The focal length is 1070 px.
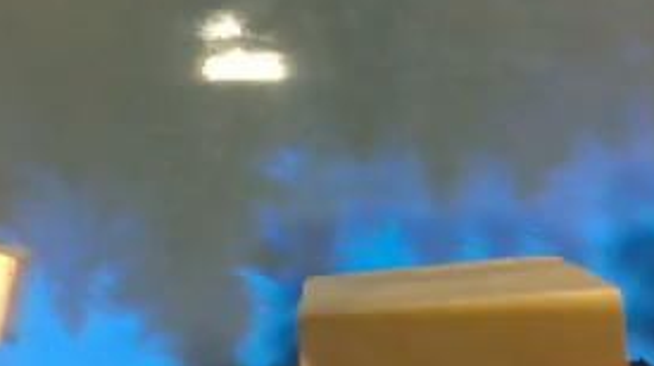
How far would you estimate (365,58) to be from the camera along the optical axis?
0.378 meters

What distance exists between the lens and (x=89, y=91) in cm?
37.5

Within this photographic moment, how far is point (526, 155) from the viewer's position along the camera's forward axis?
0.383 metres

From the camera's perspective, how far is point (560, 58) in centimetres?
38.2

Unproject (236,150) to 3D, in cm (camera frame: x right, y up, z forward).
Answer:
(-3.2, 1.1, 37.8)

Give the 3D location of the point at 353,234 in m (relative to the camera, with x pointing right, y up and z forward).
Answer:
(0.009, -0.018, 0.382)

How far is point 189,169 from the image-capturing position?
378mm

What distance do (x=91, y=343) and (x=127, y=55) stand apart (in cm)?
10.3

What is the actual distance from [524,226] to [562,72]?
5.6 centimetres

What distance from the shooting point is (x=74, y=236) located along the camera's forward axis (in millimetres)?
378

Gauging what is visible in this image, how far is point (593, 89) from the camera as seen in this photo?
0.383 m

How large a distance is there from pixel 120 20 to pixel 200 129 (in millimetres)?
48

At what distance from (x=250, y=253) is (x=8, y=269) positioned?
8.4 cm

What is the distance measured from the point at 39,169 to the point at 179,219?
5.3 centimetres

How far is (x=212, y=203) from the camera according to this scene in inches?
14.92

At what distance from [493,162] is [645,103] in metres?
0.057

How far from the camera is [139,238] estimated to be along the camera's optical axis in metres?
0.379

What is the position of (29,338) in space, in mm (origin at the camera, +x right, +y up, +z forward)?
(-105, -55, 379)
